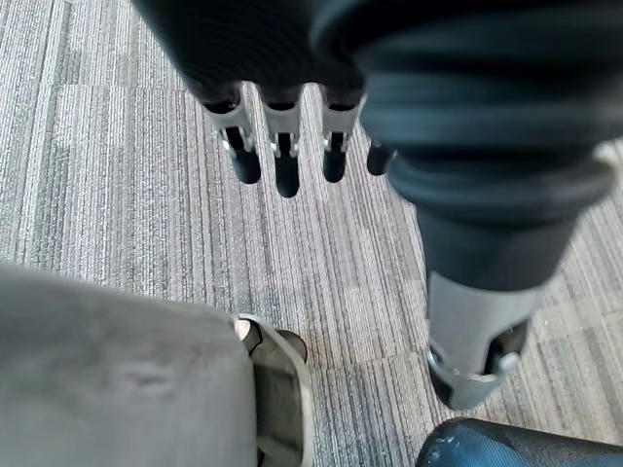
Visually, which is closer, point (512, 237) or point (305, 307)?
point (512, 237)

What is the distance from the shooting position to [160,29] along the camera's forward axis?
6.1cm

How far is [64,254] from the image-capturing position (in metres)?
0.374

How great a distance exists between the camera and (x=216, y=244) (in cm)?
41.9

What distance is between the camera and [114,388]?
0.061 m

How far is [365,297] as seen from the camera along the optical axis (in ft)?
1.475

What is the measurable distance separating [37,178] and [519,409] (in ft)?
2.528

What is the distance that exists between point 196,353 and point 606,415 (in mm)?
721

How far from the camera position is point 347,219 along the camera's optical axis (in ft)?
1.597

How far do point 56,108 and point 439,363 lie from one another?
23.12 inches

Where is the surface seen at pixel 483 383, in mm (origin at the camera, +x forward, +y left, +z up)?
(72, -39, -34)

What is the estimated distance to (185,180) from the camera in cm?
43.9

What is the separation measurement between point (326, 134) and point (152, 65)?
49.7 centimetres

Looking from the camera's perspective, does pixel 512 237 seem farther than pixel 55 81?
No

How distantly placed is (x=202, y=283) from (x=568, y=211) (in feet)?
1.343

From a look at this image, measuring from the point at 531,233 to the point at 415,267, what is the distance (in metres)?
0.461

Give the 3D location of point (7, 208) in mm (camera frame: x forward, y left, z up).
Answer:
(373, 403, 43)

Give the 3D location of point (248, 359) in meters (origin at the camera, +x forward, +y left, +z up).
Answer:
(0.080, 0.020, -0.032)

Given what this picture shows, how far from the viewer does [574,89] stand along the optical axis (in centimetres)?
4.1

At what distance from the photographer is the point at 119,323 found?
0.066 m

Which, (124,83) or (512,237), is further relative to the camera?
(124,83)
